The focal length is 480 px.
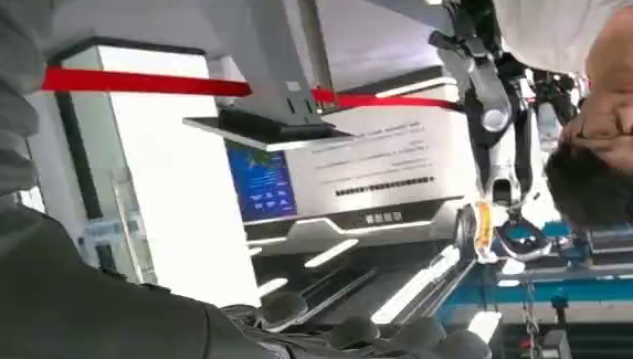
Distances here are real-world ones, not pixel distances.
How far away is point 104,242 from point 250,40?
241.8 centimetres

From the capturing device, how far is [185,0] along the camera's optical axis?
2947mm

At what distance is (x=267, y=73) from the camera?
1394mm

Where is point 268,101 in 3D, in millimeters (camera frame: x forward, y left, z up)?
(1407, 133, 224)

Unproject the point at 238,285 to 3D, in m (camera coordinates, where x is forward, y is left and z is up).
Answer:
(3.753, 0.604, -0.830)

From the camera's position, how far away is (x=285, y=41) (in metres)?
1.467

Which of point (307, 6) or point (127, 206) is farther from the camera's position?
point (127, 206)

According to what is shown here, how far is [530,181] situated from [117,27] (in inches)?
105.40

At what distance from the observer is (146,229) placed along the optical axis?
3.177 m

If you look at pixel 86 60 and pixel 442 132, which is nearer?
pixel 86 60

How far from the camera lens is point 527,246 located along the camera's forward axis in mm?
1981

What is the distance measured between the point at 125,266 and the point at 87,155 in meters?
0.805

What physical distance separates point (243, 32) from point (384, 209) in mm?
6152

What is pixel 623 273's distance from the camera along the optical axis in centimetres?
373.2

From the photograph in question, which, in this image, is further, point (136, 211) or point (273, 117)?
point (136, 211)

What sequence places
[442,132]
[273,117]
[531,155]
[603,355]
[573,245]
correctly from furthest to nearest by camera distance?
[442,132]
[573,245]
[603,355]
[531,155]
[273,117]

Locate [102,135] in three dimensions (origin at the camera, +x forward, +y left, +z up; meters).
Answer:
(3.279, 1.394, 0.285)

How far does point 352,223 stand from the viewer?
7.690m

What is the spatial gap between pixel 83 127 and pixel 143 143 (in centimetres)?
42.0

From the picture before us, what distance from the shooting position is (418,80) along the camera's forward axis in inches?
268.47

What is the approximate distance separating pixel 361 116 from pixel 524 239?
217.12 inches

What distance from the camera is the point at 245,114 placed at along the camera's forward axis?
145.0 centimetres

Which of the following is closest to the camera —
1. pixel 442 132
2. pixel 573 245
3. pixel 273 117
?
pixel 273 117
